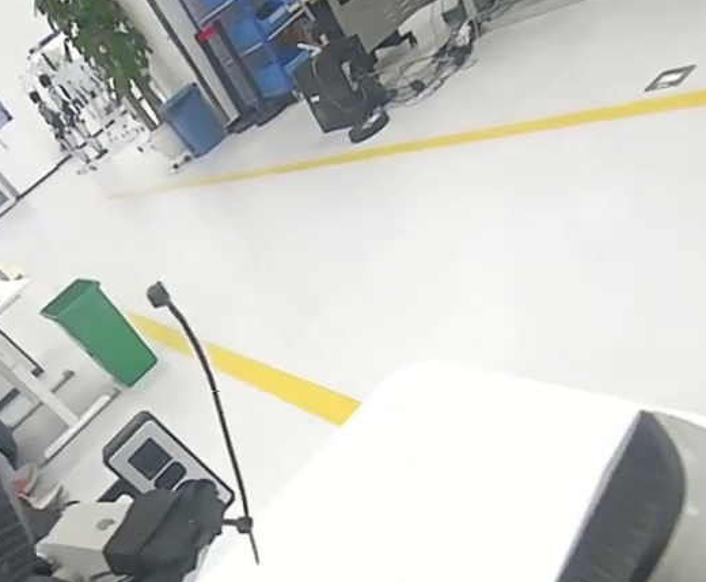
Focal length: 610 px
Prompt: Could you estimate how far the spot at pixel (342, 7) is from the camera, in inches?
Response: 160

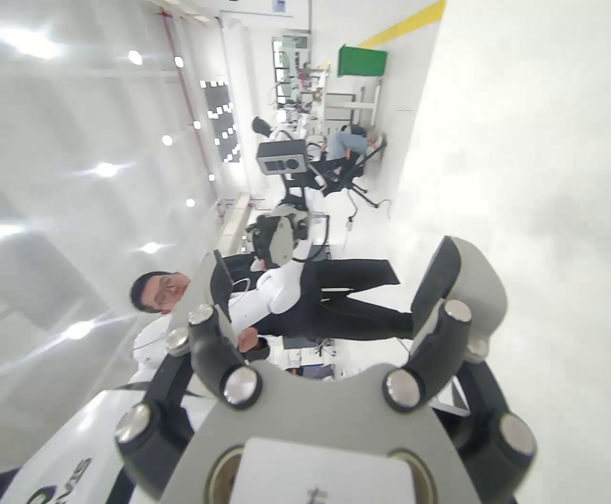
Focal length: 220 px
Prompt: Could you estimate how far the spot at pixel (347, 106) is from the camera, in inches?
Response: 96

